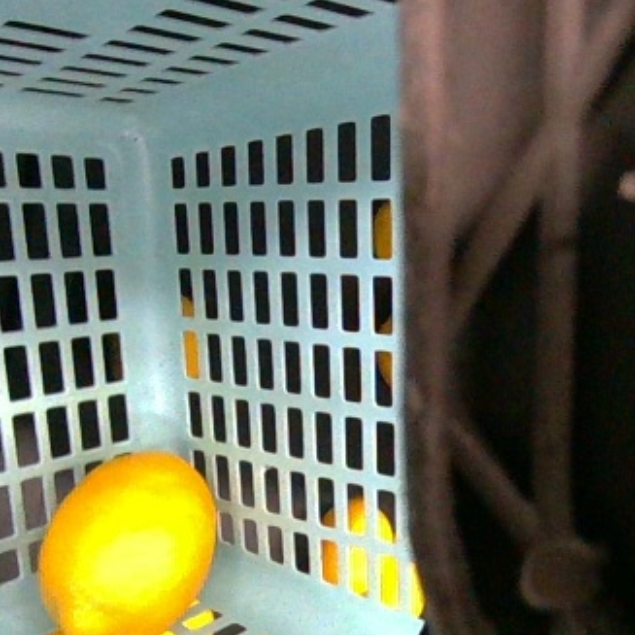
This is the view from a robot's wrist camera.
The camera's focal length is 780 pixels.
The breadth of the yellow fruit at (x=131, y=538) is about 7.6 cm.
